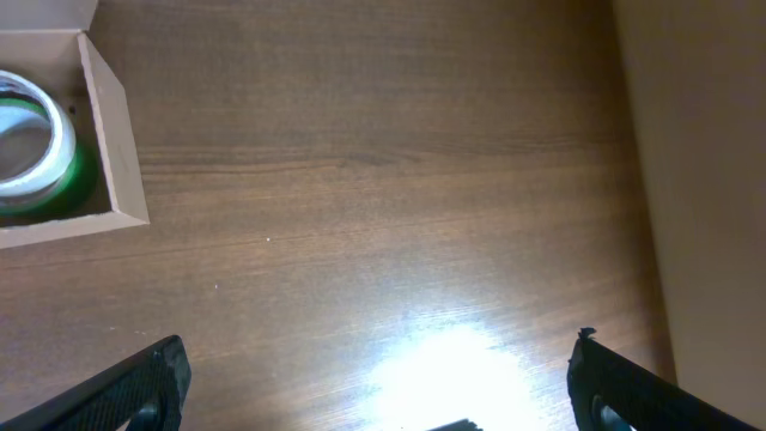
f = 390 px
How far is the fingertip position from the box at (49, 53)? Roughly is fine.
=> About 36 cm straight-line.
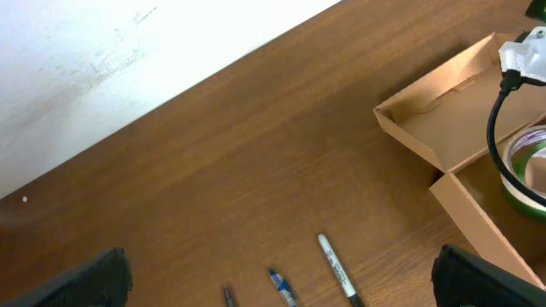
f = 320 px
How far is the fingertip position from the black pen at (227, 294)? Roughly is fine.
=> About 40 cm straight-line.
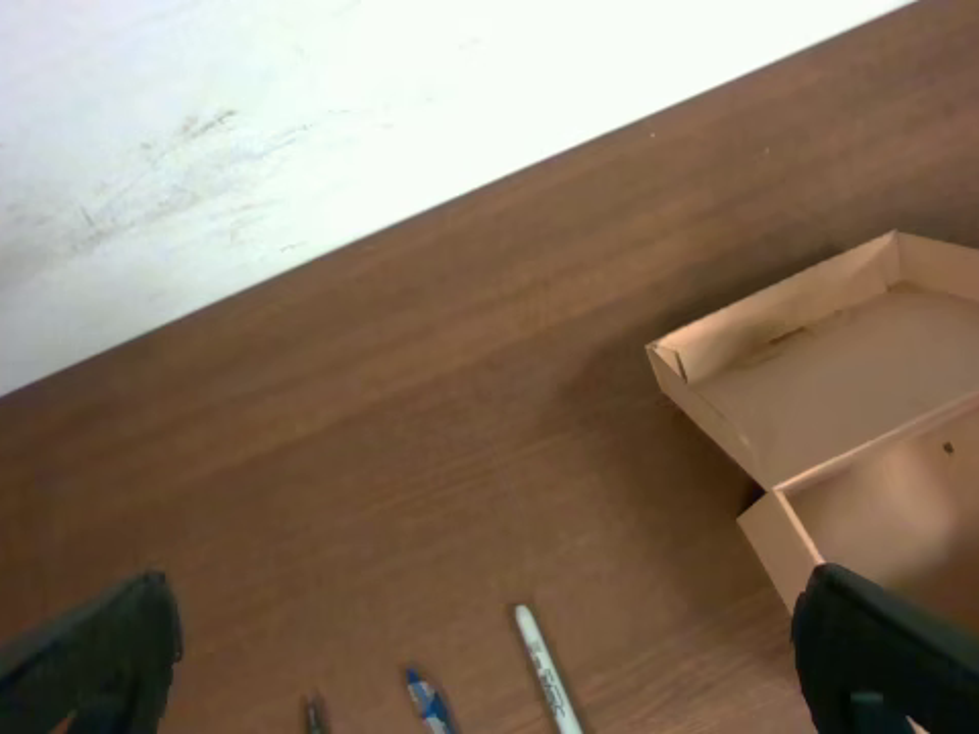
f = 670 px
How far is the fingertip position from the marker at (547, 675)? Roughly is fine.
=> About 37 cm straight-line.
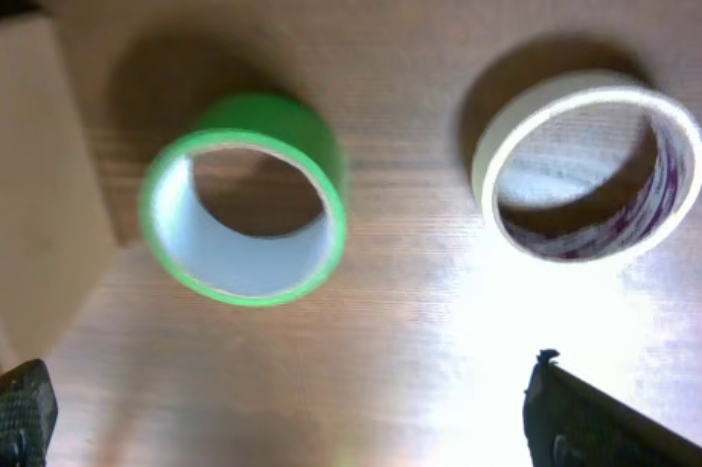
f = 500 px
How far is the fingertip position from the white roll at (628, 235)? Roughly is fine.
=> About 21 cm straight-line.
